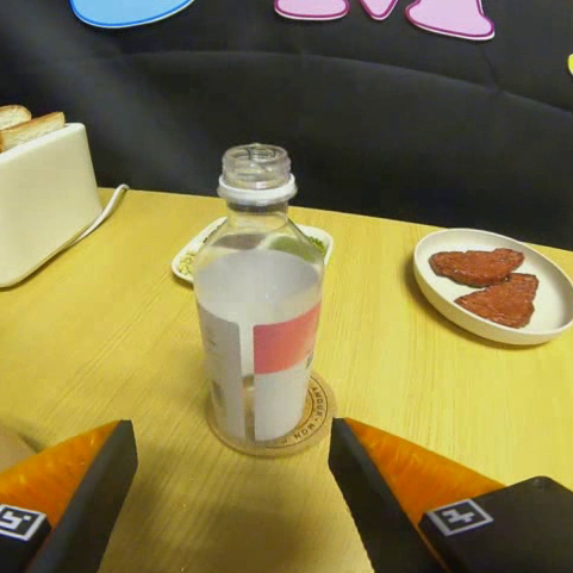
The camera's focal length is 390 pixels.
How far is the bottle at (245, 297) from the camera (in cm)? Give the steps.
Actual size ≈ 5.2 cm
Opposite edges: (196, 294), (320, 303)
Size in pixels = √((320 - 196)² + (303 - 294)²) = 124 px
Distance from the camera = focal length · actual size / size in pixels = 390 · 5.2 / 124 = 16.4 cm
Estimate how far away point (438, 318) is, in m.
0.33
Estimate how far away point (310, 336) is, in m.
0.17
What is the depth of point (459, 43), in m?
0.41
